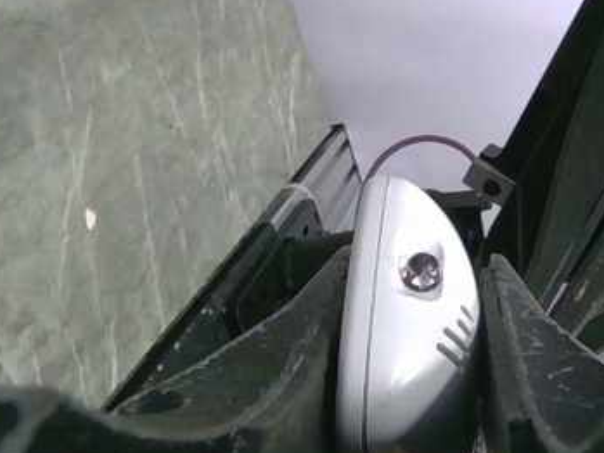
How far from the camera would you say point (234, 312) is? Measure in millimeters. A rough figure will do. 477 millimetres
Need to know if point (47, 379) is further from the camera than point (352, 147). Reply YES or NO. NO
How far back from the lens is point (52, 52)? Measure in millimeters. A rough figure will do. 367 millimetres
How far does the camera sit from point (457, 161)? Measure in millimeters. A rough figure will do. 793 millimetres
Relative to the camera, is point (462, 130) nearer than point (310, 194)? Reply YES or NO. NO
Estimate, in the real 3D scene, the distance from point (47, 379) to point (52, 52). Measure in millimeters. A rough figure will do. 147 millimetres
